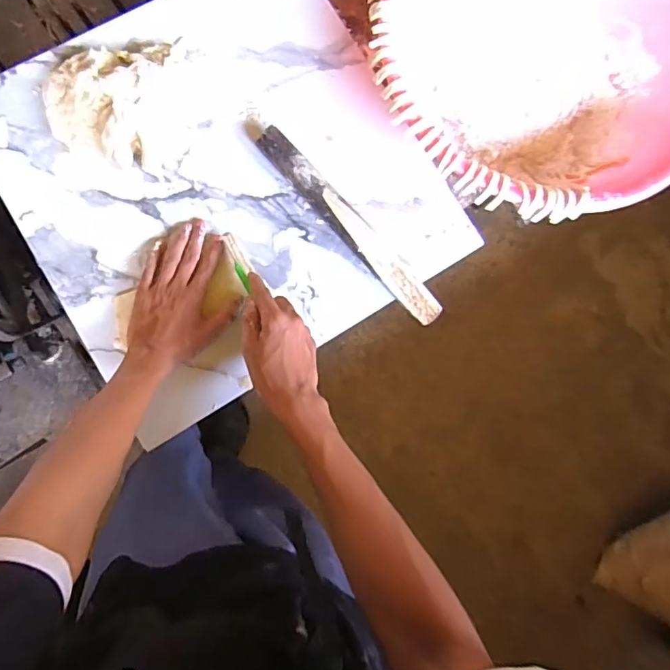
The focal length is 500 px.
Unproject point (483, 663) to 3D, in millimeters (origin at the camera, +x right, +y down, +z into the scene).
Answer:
(102, 232, 405)

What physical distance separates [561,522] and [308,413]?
4.387ft

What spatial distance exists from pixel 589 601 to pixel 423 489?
0.54 meters

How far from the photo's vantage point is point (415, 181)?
64.9cm

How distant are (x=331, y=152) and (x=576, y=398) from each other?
3.987 feet

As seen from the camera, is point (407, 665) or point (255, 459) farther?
point (255, 459)

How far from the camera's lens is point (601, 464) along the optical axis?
159.4cm

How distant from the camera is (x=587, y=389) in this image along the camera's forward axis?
1.56 m

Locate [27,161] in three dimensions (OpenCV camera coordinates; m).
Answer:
(-0.377, -0.213, 0.549)

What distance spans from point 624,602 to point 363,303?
1555 millimetres

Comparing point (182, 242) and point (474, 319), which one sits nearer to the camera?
point (182, 242)

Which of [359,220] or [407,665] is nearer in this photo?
[407,665]

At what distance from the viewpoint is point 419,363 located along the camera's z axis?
1531 mm

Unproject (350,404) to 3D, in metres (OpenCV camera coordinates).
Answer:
(0.035, 0.193, 1.486)

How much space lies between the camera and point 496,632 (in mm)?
1561

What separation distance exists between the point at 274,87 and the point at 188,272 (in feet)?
0.89

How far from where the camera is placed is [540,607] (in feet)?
5.19

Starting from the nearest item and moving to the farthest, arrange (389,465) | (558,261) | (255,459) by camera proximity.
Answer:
(255,459), (389,465), (558,261)

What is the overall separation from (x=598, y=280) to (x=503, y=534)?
0.81 m

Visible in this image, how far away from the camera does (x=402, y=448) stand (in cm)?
152.8

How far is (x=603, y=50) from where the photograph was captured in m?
0.70

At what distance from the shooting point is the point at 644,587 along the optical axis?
1.58 meters

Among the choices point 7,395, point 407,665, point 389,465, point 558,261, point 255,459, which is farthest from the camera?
point 558,261
